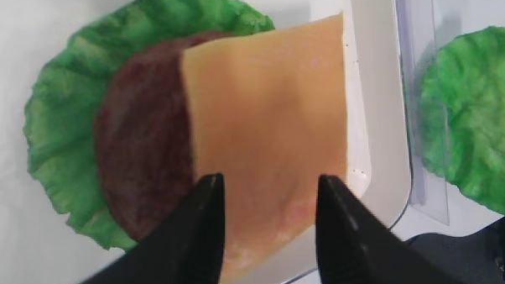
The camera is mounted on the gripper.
tcp to the thin orange-tan cheese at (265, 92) along the approach axis, how far -> Around 0.033 m
Work out how far left or right the thin orange-tan cheese is from the claw. -> Left by 0.002 m
